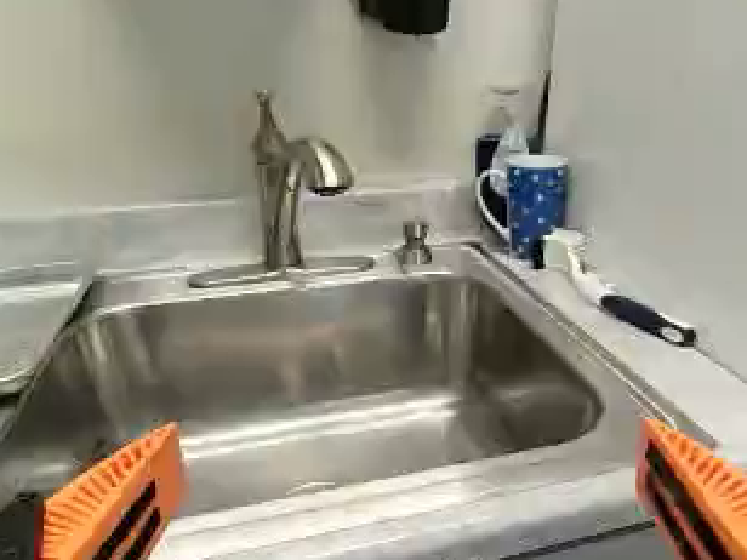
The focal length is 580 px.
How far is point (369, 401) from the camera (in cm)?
84.7
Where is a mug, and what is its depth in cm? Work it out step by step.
Location: (537, 175)
Opposite edges: (522, 153), (522, 258)
Size in pixels = 258 − 153 = 105 px
Physical size ≈ 14.9 cm
Distance from the camera = focal length × physical size / size in pixels = 580 × 14.9 / 105 = 82.3 cm
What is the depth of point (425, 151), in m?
0.924
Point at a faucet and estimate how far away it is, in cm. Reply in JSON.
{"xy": [311, 163], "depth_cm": 59.8}
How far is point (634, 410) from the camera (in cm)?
52.1
